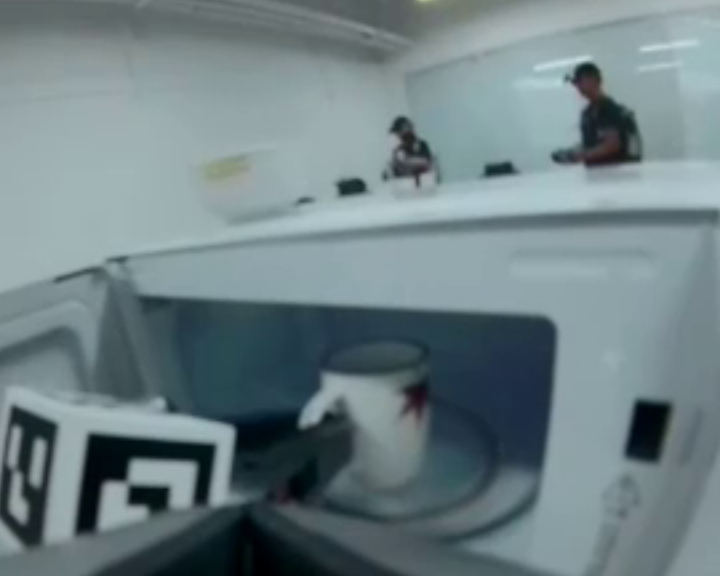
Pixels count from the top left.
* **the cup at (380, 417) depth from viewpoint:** 0.254 metres
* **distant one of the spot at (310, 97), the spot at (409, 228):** the spot at (310, 97)
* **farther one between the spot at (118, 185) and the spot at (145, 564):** the spot at (118, 185)
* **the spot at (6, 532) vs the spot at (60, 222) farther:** the spot at (60, 222)
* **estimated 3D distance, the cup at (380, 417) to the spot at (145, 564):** 0.204 metres
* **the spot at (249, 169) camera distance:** 0.250 metres
